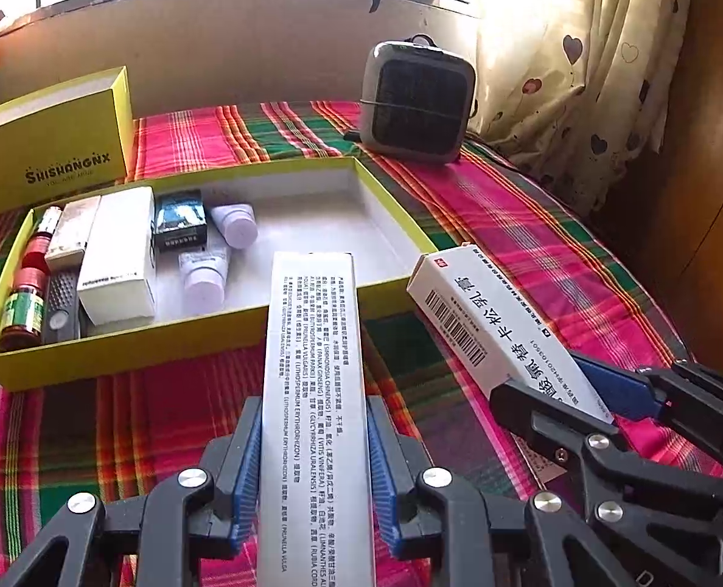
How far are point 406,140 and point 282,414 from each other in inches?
13.87

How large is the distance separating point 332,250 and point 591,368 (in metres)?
0.19

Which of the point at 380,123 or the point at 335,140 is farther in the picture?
the point at 335,140

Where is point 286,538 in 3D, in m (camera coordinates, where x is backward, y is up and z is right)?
(-0.082, -0.065, -0.018)

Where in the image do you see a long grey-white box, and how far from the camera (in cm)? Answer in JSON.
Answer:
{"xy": [316, 429], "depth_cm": 10.2}

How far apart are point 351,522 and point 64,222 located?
0.836 ft

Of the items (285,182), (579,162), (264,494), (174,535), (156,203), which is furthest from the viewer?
(579,162)

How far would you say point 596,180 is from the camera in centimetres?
79.4

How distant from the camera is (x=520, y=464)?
0.573 ft

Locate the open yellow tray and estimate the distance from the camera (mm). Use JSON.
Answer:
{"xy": [197, 335], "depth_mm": 171}

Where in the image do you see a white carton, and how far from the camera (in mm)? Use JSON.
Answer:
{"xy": [118, 259], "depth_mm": 179}

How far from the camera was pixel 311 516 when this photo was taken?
0.09 meters

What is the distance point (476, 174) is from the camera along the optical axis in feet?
1.39

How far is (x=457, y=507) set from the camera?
0.223 ft

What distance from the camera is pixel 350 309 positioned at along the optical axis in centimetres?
13.0

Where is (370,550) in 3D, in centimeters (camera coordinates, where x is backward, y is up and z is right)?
(-8.3, -6.9, 0.4)

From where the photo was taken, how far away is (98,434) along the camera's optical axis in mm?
141

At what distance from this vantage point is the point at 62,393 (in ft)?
0.49

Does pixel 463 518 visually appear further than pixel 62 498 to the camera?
No

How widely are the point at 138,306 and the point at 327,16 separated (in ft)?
1.91
